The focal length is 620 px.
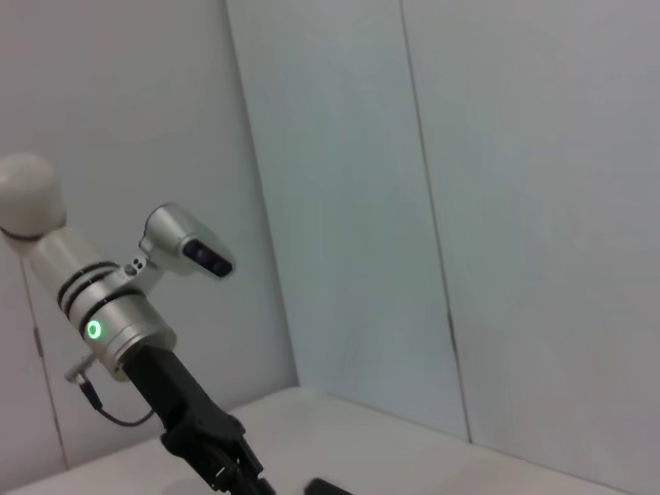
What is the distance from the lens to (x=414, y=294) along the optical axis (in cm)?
78.8

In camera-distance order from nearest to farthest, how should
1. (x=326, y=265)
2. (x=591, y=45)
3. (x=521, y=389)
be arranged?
(x=591, y=45)
(x=521, y=389)
(x=326, y=265)

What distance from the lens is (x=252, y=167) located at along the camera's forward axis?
1110mm

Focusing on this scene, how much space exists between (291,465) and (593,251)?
44.6 cm

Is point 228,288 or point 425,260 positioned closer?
point 425,260

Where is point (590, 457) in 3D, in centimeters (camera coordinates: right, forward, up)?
(24.6, 61.4, -20.2)

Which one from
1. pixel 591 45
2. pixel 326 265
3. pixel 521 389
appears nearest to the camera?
pixel 591 45

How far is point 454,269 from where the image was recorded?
0.72 meters

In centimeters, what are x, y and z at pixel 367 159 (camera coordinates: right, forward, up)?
(3.9, 81.4, 11.8)

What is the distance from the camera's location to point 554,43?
55.6cm

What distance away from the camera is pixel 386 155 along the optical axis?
78.0 centimetres

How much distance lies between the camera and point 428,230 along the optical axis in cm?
74.1

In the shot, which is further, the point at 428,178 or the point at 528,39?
the point at 428,178

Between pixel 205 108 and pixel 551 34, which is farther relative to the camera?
pixel 205 108

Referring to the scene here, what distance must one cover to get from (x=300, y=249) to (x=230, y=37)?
0.40 metres

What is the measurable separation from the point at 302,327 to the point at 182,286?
21.1 cm

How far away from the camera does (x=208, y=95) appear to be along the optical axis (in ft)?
3.50

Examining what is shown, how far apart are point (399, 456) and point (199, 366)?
16.34 inches

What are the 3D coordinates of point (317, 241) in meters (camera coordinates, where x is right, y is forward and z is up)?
(-0.031, 0.963, 0.013)

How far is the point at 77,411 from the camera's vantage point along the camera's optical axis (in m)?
0.94

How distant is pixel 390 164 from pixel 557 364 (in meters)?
0.31

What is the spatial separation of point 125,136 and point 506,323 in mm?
654

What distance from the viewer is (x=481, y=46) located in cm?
62.4
